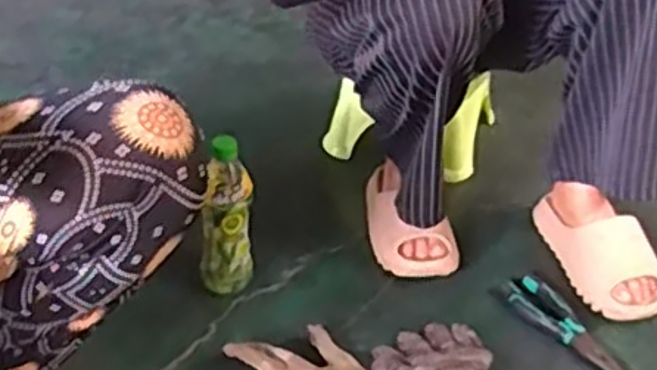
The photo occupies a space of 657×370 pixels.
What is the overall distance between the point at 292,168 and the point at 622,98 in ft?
1.532

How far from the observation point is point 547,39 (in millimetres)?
1067

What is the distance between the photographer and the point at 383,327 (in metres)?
1.084

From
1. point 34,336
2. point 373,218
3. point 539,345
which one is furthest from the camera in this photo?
point 373,218

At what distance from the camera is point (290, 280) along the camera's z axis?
1.149m

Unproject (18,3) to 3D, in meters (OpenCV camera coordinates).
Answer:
(-0.652, -0.380, 1.816)

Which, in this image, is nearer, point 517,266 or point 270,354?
point 270,354

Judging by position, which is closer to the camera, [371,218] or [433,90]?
[433,90]

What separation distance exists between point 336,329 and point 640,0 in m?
0.504

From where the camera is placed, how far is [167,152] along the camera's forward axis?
70.4 cm

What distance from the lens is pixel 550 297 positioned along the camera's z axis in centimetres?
111.9

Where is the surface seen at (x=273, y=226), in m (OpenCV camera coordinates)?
(-0.077, 0.057, 1.200)

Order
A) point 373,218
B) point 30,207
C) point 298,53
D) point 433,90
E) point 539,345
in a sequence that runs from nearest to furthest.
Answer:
point 30,207
point 433,90
point 539,345
point 373,218
point 298,53

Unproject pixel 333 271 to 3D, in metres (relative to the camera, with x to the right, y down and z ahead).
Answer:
(0.006, 0.117, 1.162)

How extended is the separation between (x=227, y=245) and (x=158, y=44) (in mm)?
729

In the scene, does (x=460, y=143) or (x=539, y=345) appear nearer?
(x=539, y=345)

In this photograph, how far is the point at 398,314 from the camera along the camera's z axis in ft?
3.622

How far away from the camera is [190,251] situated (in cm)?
110.3

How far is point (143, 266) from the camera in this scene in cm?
73.6

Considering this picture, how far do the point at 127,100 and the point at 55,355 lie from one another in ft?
0.946

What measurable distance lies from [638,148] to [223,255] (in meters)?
0.505

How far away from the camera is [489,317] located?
1104mm

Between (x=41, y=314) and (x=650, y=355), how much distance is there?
2.357 ft
